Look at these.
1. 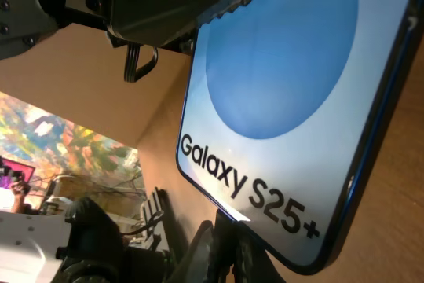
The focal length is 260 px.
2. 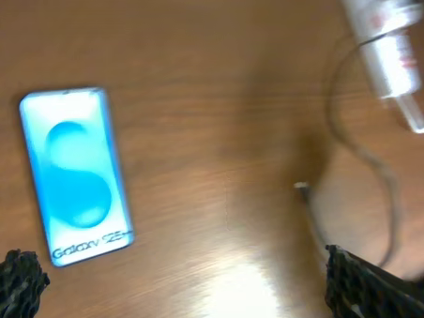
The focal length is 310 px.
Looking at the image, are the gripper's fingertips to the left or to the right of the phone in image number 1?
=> Left
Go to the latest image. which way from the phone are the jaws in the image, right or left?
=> Right
